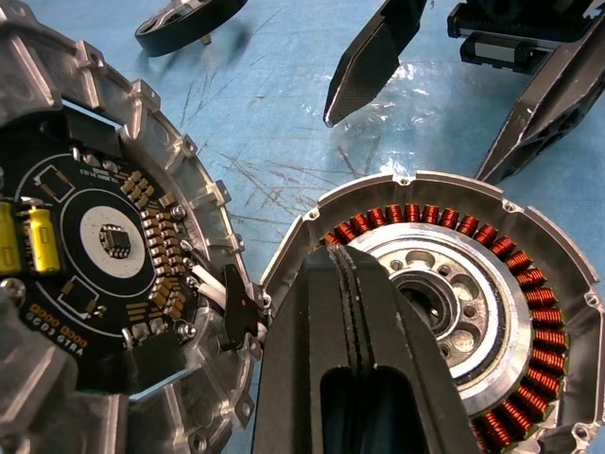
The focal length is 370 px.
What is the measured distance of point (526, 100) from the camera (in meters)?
0.116

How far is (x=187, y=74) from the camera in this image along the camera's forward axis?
247 millimetres

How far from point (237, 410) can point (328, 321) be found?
0.033 meters

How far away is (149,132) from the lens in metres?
0.097

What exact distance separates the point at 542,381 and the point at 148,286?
0.100 m

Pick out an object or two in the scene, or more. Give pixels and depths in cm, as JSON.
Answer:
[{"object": "dark circuit board", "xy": [109, 242], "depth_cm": 7.7}]

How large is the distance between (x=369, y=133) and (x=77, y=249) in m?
0.153

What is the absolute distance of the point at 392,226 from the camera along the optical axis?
12.3 cm

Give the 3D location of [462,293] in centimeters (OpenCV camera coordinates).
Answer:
(4.8, 2.0, 11.0)

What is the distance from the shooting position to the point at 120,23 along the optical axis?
0.306 metres

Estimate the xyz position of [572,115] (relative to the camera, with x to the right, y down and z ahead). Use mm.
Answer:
(87, -36, 118)

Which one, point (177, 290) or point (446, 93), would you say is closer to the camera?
point (177, 290)

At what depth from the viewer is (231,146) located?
19.9 cm

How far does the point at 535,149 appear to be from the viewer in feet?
0.395

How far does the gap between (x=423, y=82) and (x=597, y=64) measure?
4.12 inches

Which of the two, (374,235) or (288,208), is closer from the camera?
(374,235)

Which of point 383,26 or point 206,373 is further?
point 383,26

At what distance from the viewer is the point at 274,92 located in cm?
22.3
